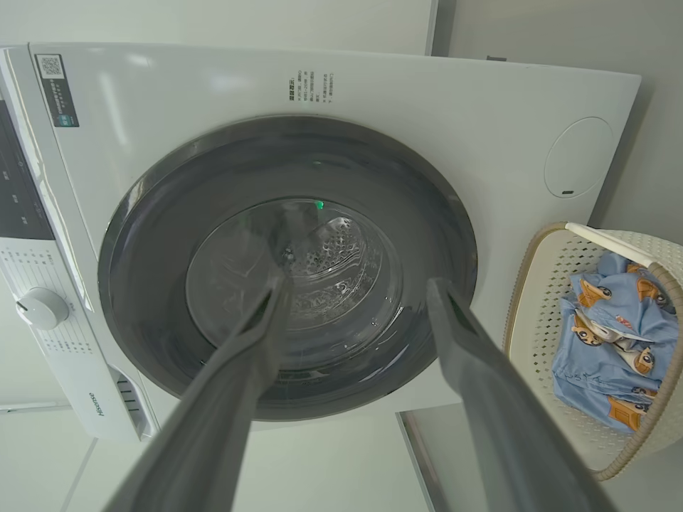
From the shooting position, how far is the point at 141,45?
31.3cm

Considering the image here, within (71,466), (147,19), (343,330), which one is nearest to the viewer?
(343,330)

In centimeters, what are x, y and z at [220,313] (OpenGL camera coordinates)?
(-16.6, -7.8, -48.1)

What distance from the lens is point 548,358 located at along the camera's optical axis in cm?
54.1

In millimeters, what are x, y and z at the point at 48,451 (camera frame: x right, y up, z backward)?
(-1043, -697, -1207)

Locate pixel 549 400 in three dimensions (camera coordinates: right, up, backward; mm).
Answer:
(303, -211, -506)

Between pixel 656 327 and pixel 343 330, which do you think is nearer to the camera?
pixel 656 327

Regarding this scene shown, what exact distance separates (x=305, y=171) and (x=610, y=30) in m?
0.50

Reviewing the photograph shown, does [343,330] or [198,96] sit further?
[343,330]

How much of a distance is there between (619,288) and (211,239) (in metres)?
0.49

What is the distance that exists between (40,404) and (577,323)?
1734 millimetres

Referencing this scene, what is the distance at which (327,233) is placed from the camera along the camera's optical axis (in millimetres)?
482

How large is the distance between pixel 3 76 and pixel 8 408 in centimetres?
152.2

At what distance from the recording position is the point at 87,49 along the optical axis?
0.31 meters

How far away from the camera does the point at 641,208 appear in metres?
0.46

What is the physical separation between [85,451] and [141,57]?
4.661ft

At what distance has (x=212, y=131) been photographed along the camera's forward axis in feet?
1.17

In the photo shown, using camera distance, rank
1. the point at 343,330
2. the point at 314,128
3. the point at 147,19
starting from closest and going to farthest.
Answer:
the point at 314,128, the point at 343,330, the point at 147,19

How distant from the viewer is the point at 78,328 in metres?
0.46

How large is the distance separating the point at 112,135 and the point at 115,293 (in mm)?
172

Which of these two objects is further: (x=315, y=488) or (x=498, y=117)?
(x=315, y=488)

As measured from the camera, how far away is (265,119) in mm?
326

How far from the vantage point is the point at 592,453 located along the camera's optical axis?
425 mm
